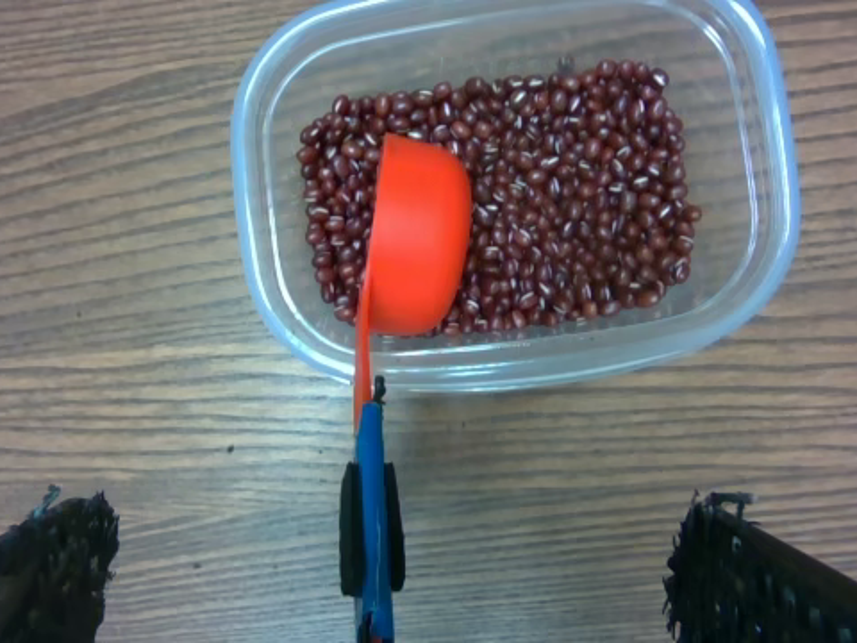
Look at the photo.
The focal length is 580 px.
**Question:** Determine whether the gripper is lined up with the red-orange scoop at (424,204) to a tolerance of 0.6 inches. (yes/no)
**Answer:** No.

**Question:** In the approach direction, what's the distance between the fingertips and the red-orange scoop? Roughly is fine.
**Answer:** 4 inches.

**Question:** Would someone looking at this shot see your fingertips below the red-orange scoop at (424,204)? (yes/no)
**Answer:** Yes.

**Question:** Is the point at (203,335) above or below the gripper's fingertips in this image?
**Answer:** Above.

